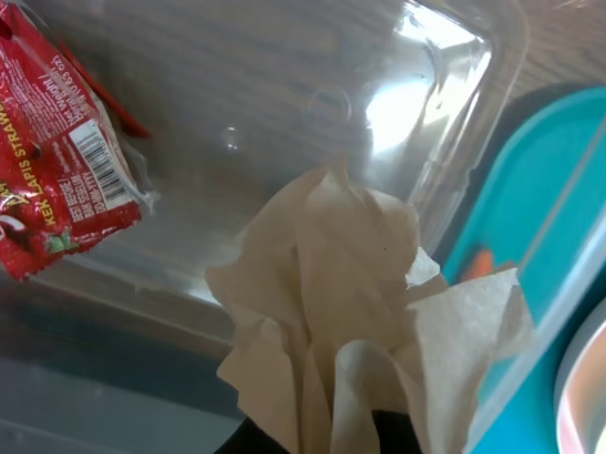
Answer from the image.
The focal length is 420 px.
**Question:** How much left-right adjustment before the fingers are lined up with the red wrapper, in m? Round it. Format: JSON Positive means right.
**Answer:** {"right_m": -0.12}

